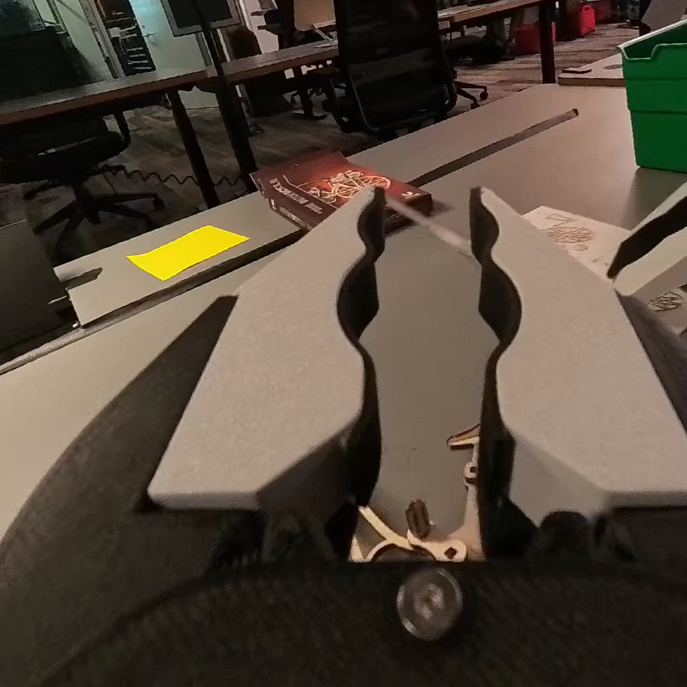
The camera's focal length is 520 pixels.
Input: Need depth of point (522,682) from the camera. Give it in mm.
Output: Close to 49 millimeters.
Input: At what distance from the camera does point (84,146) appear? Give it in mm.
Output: Its depth is about 2571 millimeters.
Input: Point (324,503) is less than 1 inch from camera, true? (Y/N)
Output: N.
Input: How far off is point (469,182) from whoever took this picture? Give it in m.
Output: The camera is 0.455 meters from point (469,182).
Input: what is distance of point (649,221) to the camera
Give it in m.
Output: 0.247 meters or so.
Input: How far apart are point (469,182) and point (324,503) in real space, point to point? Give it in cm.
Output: 43.3 centimeters or so.
